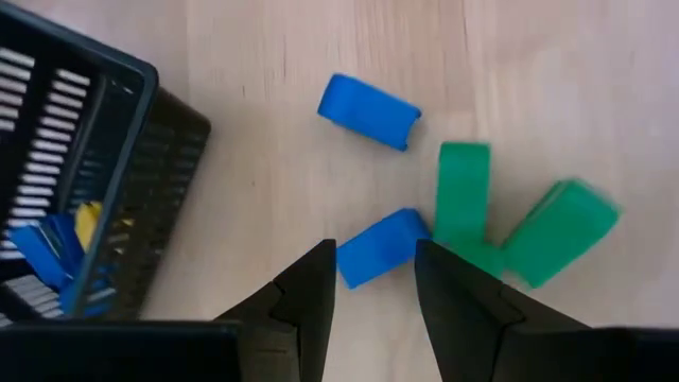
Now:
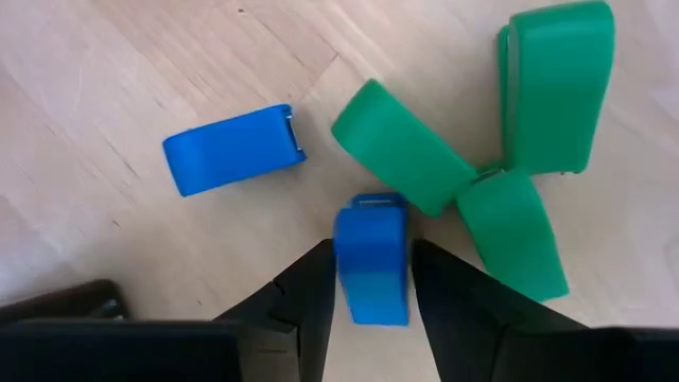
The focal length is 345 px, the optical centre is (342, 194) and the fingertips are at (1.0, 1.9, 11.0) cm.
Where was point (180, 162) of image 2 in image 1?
[335, 95]
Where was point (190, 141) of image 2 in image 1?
[350, 87]
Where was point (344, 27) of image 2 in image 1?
[490, 95]
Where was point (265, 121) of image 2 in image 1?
[402, 111]
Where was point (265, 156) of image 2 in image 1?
[385, 130]
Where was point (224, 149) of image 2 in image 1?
[366, 106]
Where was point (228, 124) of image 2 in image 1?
[379, 95]
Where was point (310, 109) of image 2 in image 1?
[429, 125]
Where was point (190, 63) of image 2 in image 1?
[379, 39]
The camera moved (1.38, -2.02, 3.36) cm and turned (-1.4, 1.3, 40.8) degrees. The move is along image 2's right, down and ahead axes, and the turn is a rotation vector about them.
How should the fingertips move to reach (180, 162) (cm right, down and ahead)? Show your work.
In image 1: (335, 95)
Lens distortion: small
Without the rotation = (335, 95) rotated by (1.4, -1.3, -40.8) degrees = (261, 118)
Disparity in x = 261 - 180 = 81 px
Pixels from centre = 261 - 342 = -81 px
Depth = (focal length × move right - pixels from centre × move ahead) / disparity = (345 × 1.38 - (-81) × 3.36) / 81 = (476.1 - (-272.16)) / 81 = 748.26 / 81 = 9.2 cm
Right of the camera = (x - centre x) × depth / focal length = (180 - 342) × 9.2 / 345 = -4.3 cm
Down from the camera = (y - centre y) × depth / focal length = (162 - 194) × 9.2 / 345 = -0.9 cm
From the fingertips = (right, down, depth) - fingertips = (-4.3, -0.9, 9.2) - (1.0, 1.9, 11.0) = (-5.3, -2.8, -1.8) cm
Between the fingers? no
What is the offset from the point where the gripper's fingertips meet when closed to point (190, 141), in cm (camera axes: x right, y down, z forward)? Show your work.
In image 1: (350, 87)
Lens distortion: small
Without the rotation = (350, 87) rotated by (1.4, -1.3, -40.8) degrees = (267, 102)
Disparity in x = 267 - 190 = 77 px
Pixels from centre = 267 - 342 = -75 px
Depth = (focal length × move right - pixels from centre × move ahead) / disparity = (345 × 1.38 - (-75) × 3.36) / 77 = (476.1 - (-252)) / 77 = 728.1 / 77 = 9.5 cm
Right of the camera = (x - centre x) × depth / focal length = (190 - 342) × 9.5 / 345 = -4.2 cm
Down from the camera = (y - centre y) × depth / focal length = (141 - 194) × 9.5 / 345 = -1.5 cm
From the fingertips = (right, down, depth) - fingertips = (-4.2, -1.5, 9.5) - (1.0, 1.9, 11.0) = (-5.2, -3.4, -1.5) cm
Between the fingers? no
